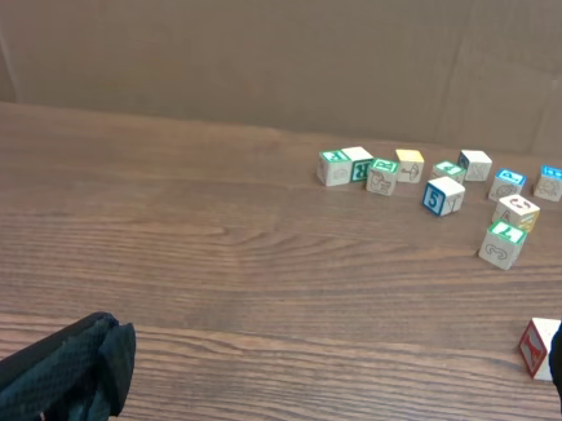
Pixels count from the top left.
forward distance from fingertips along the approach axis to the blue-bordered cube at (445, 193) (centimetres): 33
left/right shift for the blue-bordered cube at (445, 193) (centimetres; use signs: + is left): -12
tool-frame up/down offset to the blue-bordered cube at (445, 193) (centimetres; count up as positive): -13
